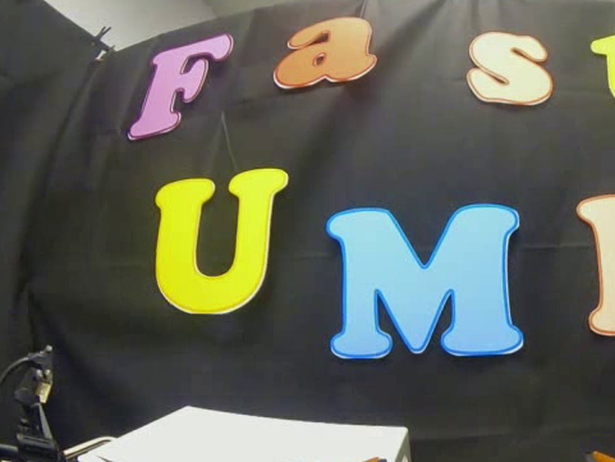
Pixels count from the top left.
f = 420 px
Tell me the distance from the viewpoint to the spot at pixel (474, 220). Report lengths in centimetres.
About 66.8 centimetres
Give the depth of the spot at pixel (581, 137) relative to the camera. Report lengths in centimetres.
About 64.5 centimetres
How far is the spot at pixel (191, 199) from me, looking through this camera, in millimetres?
About 859 millimetres
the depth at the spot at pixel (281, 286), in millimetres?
About 750 millimetres
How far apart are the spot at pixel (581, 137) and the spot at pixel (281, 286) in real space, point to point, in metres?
About 0.654 metres
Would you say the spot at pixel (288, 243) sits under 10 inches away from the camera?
No
